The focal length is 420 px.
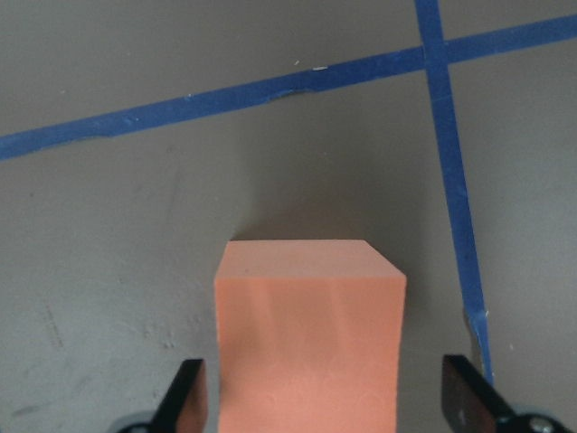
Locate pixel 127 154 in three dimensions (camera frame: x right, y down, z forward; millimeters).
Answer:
(-69, -27, 182)

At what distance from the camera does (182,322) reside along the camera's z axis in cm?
19.5

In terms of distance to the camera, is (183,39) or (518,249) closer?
(183,39)

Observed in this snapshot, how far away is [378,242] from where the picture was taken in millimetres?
192

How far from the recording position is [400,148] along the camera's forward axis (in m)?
0.186

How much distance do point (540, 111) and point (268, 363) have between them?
0.161 m

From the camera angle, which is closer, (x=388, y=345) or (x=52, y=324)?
(x=388, y=345)

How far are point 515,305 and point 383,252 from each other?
7.1cm

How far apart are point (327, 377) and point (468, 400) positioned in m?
0.043

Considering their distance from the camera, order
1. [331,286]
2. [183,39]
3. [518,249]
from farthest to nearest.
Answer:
[518,249] > [183,39] > [331,286]

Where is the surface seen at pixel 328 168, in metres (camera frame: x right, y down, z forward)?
(0.018, -0.021, 0.186)

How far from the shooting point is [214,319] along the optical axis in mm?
195

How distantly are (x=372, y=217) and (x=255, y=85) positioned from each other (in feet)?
0.254

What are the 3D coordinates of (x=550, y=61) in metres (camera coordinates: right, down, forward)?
(0.115, -0.068, 0.184)

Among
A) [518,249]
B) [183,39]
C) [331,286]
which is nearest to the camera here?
[331,286]

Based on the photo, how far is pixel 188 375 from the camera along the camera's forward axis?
0.437 feet

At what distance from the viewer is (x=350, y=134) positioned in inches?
7.25

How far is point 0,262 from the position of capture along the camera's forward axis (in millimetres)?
187

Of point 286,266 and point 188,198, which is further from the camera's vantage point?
point 188,198

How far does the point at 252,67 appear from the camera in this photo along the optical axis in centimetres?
17.8

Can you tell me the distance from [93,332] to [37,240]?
0.049m

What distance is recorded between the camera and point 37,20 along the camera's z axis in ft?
0.566

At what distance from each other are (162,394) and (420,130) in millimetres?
171
